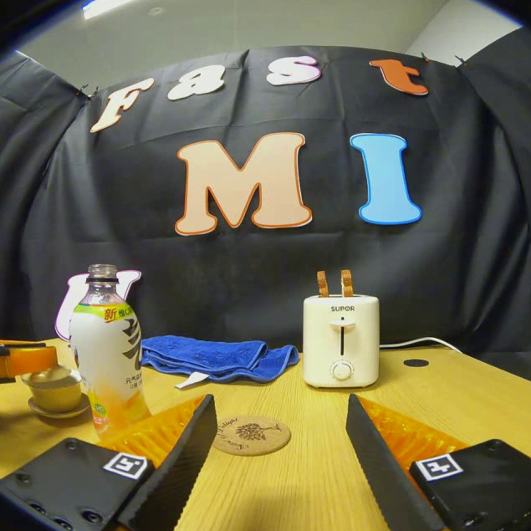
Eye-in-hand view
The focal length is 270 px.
[INFO] the white toaster at 341,318/the round cork coaster at 252,435 closer to camera: the round cork coaster
[INFO] the bottle at 104,324 depth (from camera): 179 millimeters
